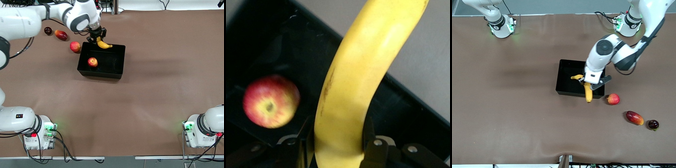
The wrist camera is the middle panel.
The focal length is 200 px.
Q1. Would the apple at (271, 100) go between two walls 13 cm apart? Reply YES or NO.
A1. YES

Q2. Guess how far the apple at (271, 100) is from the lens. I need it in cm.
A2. About 25.5 cm

